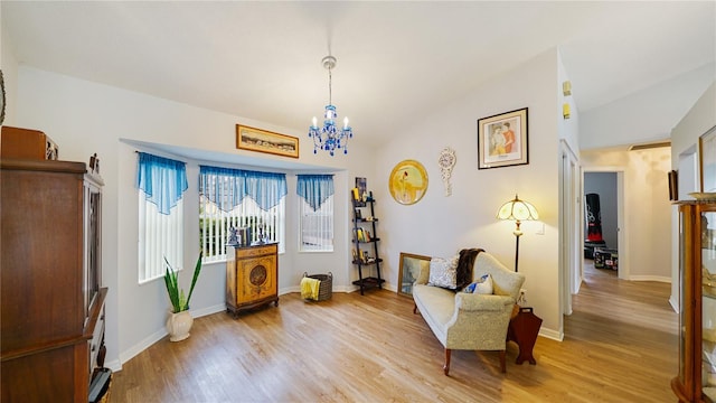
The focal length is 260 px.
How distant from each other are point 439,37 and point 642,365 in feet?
11.7

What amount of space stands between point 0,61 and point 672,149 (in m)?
7.37

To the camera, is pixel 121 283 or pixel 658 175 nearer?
pixel 121 283

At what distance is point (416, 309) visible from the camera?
3.62 m

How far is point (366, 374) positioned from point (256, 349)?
1.18m

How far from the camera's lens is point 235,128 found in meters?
3.23

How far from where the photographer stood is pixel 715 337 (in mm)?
1656

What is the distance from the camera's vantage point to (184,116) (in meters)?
2.83

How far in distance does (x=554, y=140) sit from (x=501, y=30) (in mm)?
1285

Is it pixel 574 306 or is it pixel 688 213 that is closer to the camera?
pixel 688 213

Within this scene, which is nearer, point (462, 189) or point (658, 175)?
point (462, 189)

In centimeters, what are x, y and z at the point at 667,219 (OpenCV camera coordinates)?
(578, 35, 482)

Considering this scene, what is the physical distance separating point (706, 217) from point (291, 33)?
10.8ft

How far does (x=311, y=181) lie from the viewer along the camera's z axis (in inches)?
176

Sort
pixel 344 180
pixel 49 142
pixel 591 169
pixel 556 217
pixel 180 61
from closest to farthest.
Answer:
1. pixel 49 142
2. pixel 180 61
3. pixel 556 217
4. pixel 344 180
5. pixel 591 169

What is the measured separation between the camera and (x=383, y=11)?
212 centimetres

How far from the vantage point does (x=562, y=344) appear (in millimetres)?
2738

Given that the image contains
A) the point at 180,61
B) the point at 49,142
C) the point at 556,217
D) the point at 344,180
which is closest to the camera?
the point at 49,142

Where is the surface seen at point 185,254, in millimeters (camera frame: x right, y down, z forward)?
(-2255, 693, 3367)

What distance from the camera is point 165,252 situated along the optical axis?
3.10 metres

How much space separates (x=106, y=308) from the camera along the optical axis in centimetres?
233

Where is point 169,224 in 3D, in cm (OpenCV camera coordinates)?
(-232, 28, 317)

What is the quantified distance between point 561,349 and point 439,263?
1.43 meters
